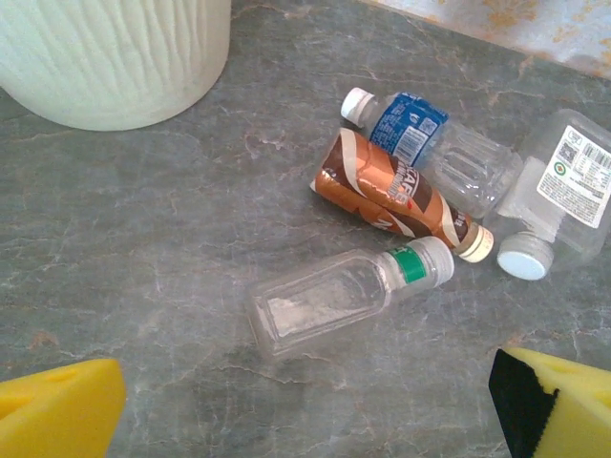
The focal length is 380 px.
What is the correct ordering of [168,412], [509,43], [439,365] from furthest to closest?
[509,43]
[439,365]
[168,412]

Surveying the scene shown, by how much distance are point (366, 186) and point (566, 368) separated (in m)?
0.22

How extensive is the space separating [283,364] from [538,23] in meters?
0.46

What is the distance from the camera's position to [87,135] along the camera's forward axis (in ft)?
1.08

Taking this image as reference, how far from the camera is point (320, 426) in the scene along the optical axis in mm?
282

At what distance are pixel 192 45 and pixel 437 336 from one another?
0.31m

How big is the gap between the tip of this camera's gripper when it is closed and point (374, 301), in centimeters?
17.9

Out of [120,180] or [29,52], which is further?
[120,180]

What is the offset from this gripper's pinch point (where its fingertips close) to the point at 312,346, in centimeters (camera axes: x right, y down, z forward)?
(0.8, 5.9, 20.6)

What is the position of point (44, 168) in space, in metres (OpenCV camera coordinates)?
(-0.217, -0.052, 0.315)

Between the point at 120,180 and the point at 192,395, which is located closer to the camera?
the point at 192,395

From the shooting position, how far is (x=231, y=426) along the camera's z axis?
273 mm

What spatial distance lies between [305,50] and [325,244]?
0.21 metres

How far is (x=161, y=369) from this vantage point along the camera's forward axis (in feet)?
0.91

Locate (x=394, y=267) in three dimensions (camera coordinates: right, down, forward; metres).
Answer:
(0.070, 0.028, 0.280)

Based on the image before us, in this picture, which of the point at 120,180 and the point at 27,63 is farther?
the point at 120,180

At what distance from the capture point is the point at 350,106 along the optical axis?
346 mm

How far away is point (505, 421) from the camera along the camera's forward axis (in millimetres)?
87

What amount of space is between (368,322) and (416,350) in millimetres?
47

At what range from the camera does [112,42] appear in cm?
23.9

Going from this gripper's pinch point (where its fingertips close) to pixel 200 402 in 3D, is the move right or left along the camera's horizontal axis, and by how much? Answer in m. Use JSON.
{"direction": "left", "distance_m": 0.076}

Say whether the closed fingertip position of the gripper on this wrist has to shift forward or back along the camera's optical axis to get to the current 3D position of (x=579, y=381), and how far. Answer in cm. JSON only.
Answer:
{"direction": "back", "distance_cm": 2.3}

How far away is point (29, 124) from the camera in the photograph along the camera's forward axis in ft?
1.07

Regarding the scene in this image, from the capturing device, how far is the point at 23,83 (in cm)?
27.3

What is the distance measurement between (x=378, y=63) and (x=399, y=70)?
0.02m

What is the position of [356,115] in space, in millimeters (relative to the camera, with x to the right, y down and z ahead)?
(52, -106, 347)

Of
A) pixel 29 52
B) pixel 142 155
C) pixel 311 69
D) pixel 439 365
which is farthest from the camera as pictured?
pixel 311 69
